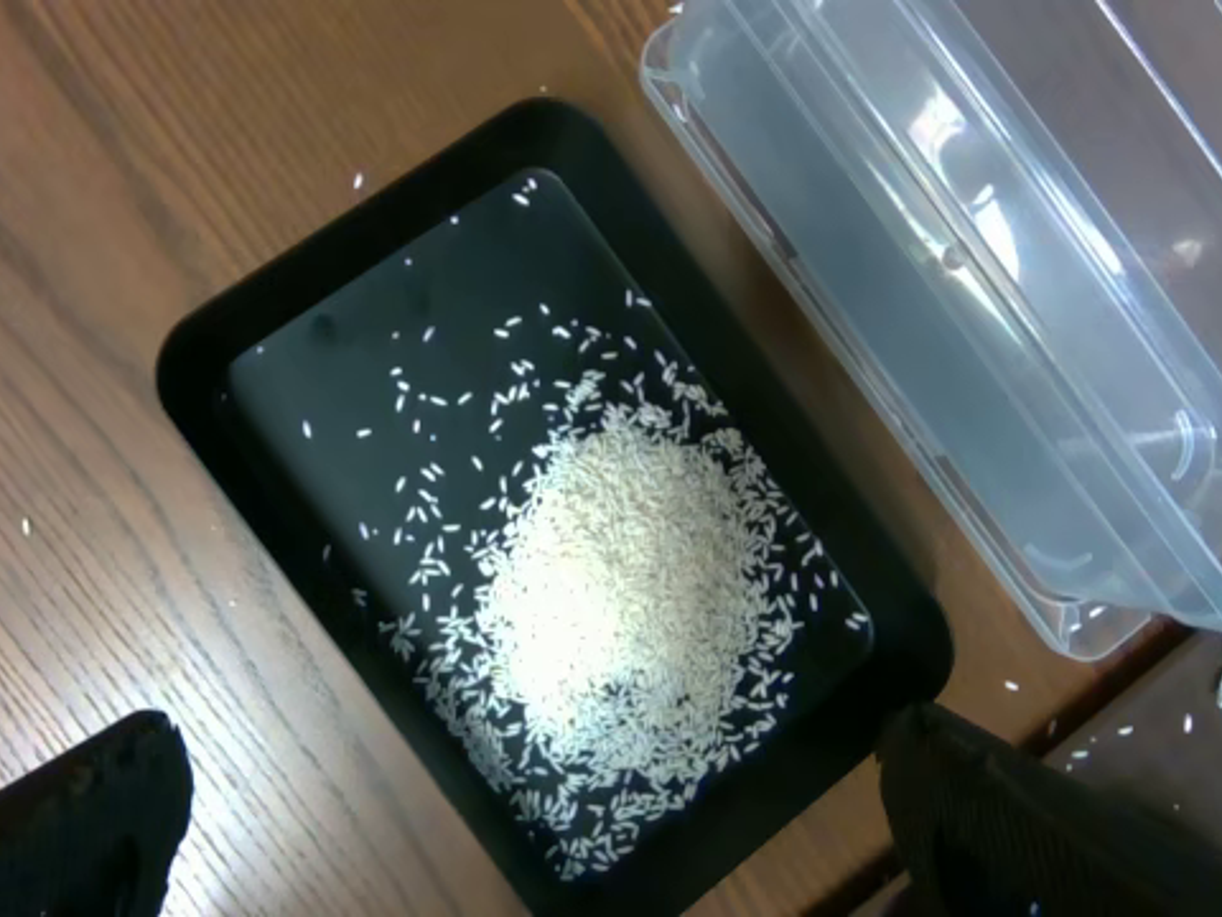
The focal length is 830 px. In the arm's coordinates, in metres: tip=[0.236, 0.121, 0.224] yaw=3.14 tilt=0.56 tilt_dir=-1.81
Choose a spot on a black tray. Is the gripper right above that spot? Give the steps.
Black tray: pixel (581, 250)
Spot straight below the gripper: (438, 595)
Gap right in the image: about 0.055 m
Gap up in the image: about 0.140 m
Image right, in the arm's axes = (cos(yaw), sin(yaw)) = (cos(3.14), sin(3.14)) = (-1.000, 0.002)
Image up, in the arm's axes = (-sin(yaw), cos(yaw)) = (-0.002, -1.000)
Move = gap right * image right + gap up * image up = 0.055 * (-1.000, 0.002) + 0.140 * (-0.002, -1.000) = (-0.055, -0.140) m
New position = tip + move = (0.236, 0.121) + (-0.055, -0.140) = (0.181, -0.019) m
Length of the move = sqrt((-0.055)^2 + (-0.140)^2) = 0.150 m
Lined up (within 0.02 m)? 0.150 >= 0.02, so no
